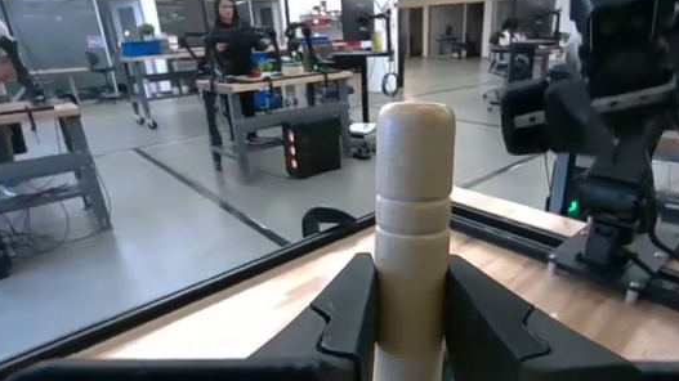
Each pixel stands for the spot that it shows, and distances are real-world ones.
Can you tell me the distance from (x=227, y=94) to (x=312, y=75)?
0.725 m

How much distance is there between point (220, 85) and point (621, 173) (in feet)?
11.090

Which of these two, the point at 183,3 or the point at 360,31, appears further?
the point at 183,3

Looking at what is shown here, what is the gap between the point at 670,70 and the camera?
0.301 metres

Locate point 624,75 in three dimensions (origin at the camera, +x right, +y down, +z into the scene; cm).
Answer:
(22.3, -9.1, 31.4)

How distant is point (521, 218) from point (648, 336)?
12.75 inches

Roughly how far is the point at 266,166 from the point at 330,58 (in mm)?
1237

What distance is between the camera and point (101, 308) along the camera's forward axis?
6.942 feet

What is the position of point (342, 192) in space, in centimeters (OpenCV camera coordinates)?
(2.6, 1.9, 345.8)

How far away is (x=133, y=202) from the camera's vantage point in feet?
11.305

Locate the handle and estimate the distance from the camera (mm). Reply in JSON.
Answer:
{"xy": [411, 228], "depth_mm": 92}

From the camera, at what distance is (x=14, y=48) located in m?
2.781

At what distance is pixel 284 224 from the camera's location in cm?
293.5

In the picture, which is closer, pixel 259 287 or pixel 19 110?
pixel 259 287

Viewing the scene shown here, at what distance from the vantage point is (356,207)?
316.1cm

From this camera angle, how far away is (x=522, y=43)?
5.542 metres

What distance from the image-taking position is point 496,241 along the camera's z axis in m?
0.696

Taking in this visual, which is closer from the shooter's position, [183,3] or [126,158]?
[126,158]
